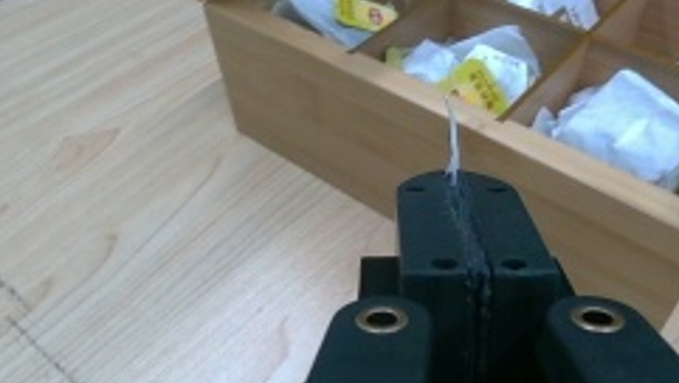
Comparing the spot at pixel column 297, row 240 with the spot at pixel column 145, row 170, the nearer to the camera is the spot at pixel column 297, row 240.
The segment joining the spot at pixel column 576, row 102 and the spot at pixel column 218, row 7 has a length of 160 mm.
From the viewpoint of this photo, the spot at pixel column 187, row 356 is 244 mm away.
